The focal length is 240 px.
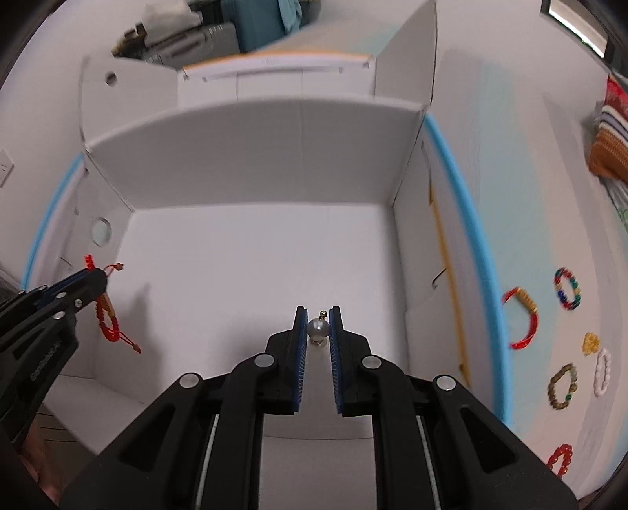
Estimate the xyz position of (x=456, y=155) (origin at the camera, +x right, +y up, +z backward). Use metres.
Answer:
(0.206, 0.153, -0.302)

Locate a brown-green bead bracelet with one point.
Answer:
[562,386]

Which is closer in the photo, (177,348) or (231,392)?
(231,392)

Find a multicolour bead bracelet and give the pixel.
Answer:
(566, 288)

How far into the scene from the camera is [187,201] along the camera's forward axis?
0.791 ft

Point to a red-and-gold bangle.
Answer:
(524, 318)

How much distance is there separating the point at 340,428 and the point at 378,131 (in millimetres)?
232

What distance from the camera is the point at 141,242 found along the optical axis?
0.746ft

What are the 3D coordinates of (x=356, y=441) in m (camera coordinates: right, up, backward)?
(0.029, -0.147, -0.149)

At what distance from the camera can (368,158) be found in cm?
19.1

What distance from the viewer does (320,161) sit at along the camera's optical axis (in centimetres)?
19.6

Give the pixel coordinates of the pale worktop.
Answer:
(529, 219)

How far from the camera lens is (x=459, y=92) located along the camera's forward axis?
1.440 ft

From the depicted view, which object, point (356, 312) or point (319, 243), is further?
point (319, 243)

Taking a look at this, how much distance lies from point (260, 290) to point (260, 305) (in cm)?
1.4

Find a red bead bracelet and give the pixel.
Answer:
(559, 459)

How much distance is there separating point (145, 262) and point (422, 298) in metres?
0.27

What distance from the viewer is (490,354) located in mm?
79

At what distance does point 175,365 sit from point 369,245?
21.2 centimetres

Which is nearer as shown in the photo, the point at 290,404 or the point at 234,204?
the point at 290,404

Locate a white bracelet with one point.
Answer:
(603, 371)

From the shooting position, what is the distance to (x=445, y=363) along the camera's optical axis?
11.7cm

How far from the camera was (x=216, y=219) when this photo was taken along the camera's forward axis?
23.9cm
